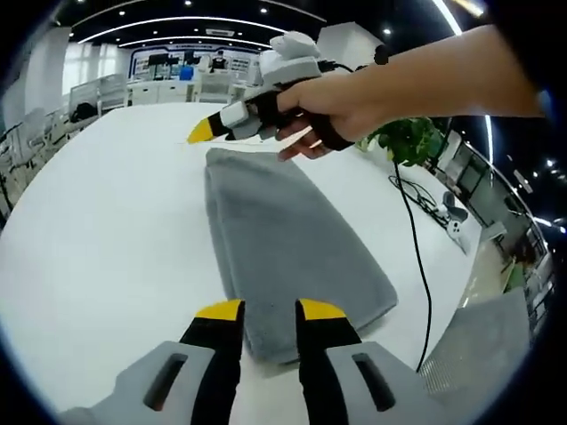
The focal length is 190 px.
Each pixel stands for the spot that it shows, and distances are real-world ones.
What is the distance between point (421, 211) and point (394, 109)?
52.1 cm

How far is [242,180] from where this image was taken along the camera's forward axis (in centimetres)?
29.8

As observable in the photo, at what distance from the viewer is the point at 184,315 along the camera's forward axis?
139mm

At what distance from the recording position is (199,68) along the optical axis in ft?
7.10

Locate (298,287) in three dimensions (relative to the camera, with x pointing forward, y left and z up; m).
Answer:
(0.185, -0.016, -0.078)

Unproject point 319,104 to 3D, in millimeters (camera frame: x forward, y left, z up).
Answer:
(155, -35, 102)

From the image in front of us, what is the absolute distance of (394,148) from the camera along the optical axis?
23.41 inches

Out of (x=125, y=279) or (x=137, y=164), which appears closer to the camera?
(x=125, y=279)

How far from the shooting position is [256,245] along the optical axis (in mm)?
217

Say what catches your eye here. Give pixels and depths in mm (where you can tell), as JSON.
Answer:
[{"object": "table", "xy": [97, 239]}, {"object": "towel", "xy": [293, 257], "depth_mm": 215}]

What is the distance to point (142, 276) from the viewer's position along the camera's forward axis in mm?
148

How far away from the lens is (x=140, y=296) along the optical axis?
0.13 metres

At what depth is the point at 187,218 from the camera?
0.23 m

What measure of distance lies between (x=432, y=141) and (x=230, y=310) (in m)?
0.88

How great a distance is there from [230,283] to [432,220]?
2.068 ft

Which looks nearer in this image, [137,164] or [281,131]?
[281,131]

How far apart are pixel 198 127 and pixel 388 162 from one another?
0.93 meters

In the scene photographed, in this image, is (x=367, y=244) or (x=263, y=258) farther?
(x=367, y=244)
